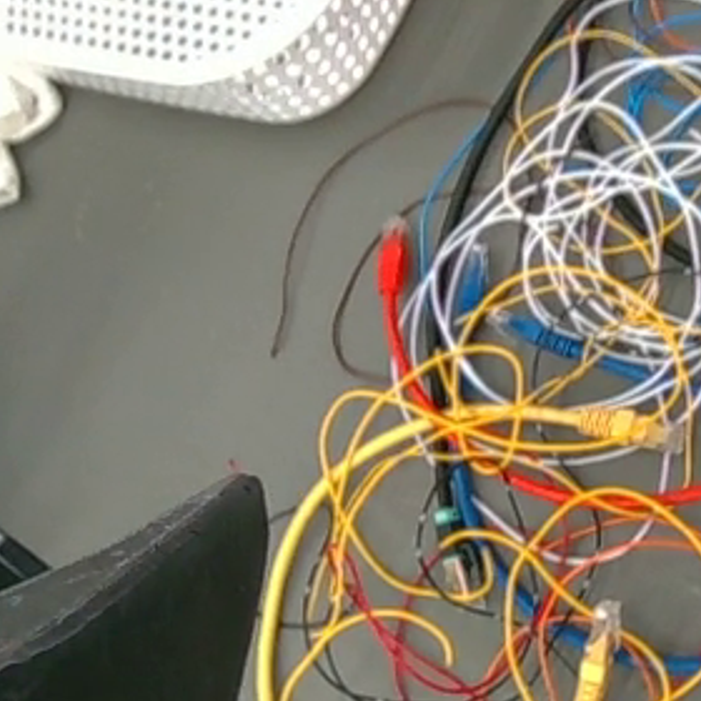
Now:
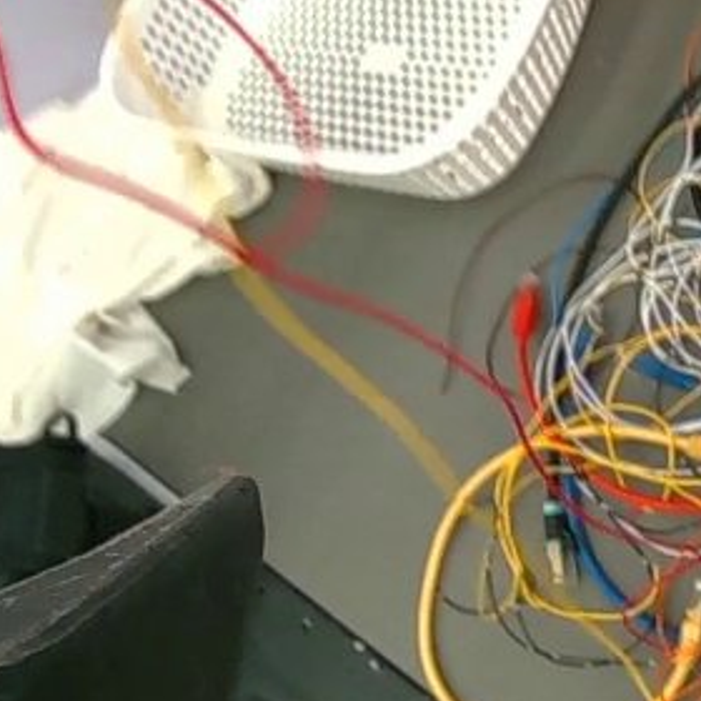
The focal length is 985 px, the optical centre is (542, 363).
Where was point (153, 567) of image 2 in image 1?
on the gripper
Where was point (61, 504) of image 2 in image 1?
out of view
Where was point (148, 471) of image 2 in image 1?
out of view
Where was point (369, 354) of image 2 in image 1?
[184, 313]
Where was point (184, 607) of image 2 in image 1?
on the gripper
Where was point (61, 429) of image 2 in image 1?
out of view
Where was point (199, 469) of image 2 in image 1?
out of view
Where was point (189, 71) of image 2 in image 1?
out of view
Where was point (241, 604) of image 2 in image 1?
on the gripper
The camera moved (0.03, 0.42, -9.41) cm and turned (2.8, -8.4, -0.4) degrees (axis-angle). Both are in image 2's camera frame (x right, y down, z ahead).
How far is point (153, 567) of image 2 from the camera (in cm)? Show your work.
Match in image 1: it moves with the camera, so can't triangulate
Depth ≈ 10.5 cm
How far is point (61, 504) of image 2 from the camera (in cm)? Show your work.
Match in image 1: out of view, so can't triangulate
Depth ≈ 54.2 cm
